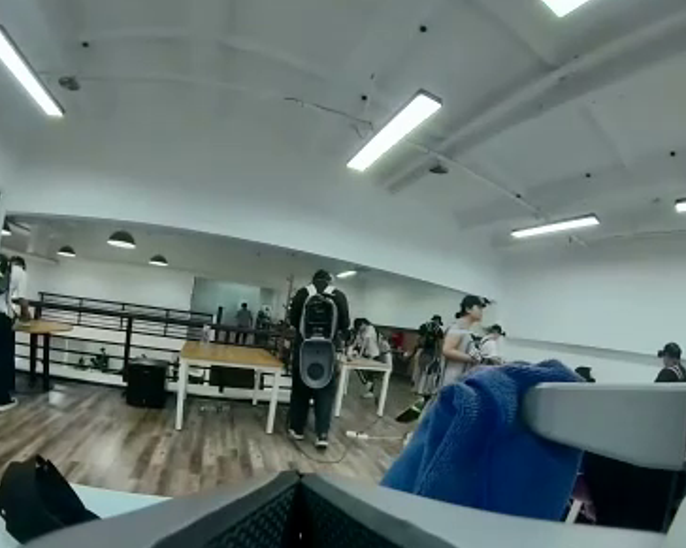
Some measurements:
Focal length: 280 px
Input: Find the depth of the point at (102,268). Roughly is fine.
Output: 431cm
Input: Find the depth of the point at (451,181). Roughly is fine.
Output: 404cm
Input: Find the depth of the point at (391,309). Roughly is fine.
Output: 578cm
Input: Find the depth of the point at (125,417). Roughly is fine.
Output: 193cm
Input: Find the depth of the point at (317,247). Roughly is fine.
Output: 388cm
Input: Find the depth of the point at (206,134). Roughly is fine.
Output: 337cm
